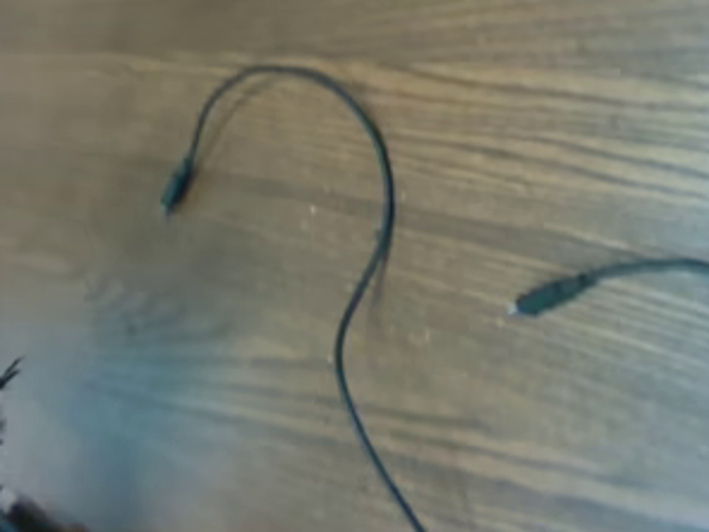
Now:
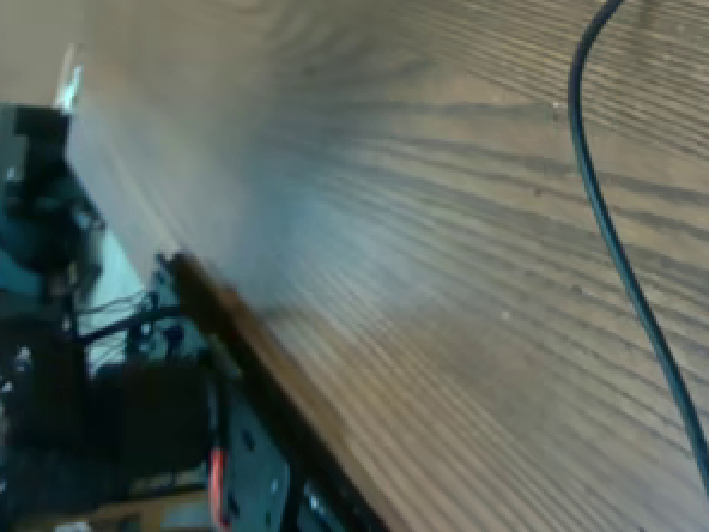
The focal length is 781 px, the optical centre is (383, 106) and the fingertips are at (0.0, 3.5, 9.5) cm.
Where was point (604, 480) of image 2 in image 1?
out of view
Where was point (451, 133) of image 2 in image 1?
[258, 380]
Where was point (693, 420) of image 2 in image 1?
out of view
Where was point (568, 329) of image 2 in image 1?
[362, 517]
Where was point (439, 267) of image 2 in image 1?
[263, 484]
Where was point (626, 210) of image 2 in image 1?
[385, 430]
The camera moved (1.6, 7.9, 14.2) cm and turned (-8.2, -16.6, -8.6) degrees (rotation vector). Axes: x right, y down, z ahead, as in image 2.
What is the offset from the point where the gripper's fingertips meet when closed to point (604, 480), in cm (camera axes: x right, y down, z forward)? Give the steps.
In image 1: out of view, so can't triangulate
Depth by eye: about 25.5 cm
Right of the camera = (x - centre x) * depth / focal length = (604 - 383) * 25.5 / 781 = 7.2 cm
Down from the camera = (y - centre y) * depth / focal length = (480 - 106) * 25.5 / 781 = 12.2 cm
Offset = (right, down, depth) - fingertips = (7.2, 12.2, 25.5) - (0.0, 3.5, 9.5) = (7.2, 8.7, 16.0) cm
Would closing now pinch that exact spot? no
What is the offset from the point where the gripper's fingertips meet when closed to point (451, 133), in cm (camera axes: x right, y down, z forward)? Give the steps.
In image 1: (258, 380)
Lens distortion: small
Corrected for the turn = (258, 380) rotated by (8.2, 16.6, 8.6) degrees = (456, 253)
Parallax in y = 253 - 133 = 120 px
Pixels from centre = 253 - 106 = 147 px
Depth = (focal length * move down - pixels from centre * move ahead) / parallax = (781 * 7.9 - 147 * 14.2) / 120 = (6169.9 - 2087.4) / 120 = 4082.5 / 120 = 34.0 cm
Right of the camera = (x - centre x) * depth / focal length = (451 - 383) * 34.0 / 781 = 3.0 cm
Down from the camera = (y - centre y) * depth / focal length = (133 - 106) * 34.0 / 781 = 1.2 cm
Offset = (right, down, depth) - fingertips = (3.0, 1.2, 34.0) - (0.0, 3.5, 9.5) = (3.0, -2.3, 24.5) cm
Would closing now pinch that exact spot? no
